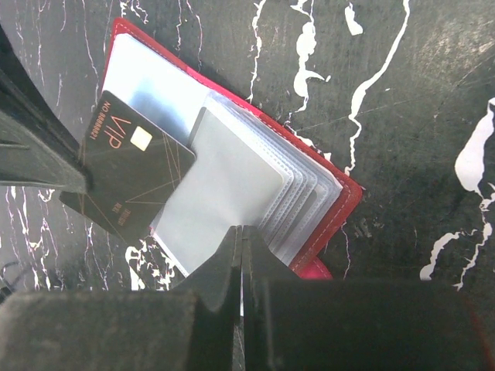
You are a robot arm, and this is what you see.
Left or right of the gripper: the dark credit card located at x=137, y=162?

left

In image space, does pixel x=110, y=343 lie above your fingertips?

no

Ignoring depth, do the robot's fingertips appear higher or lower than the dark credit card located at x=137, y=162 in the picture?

lower

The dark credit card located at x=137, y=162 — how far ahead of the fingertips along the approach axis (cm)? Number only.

4.1

